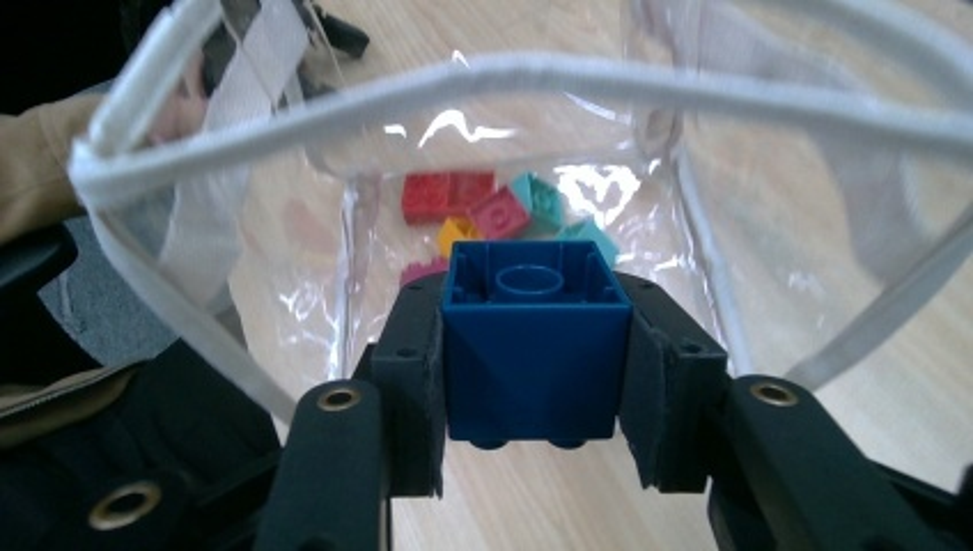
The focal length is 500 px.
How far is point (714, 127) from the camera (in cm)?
36.7
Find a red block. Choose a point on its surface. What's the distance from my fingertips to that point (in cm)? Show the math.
Where the fingertips would meet: pixel (525, 304), depth ~ 11.2 cm
Red block: pixel (499, 214), depth ~ 31.7 cm
Forward = object depth - fingertip depth = 31.7 - 11.2 = 20.5 cm
Right of the fingertips ~ 0.0 cm
Down from the fingertips ~ -4.5 cm
Distance = sqrt(forward**2 + right**2 + down**2) = sqrt(20.5**2 + 0.0**2 + (-4.5)**2) = 21.0 cm
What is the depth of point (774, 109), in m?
0.113
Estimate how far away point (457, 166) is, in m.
0.375
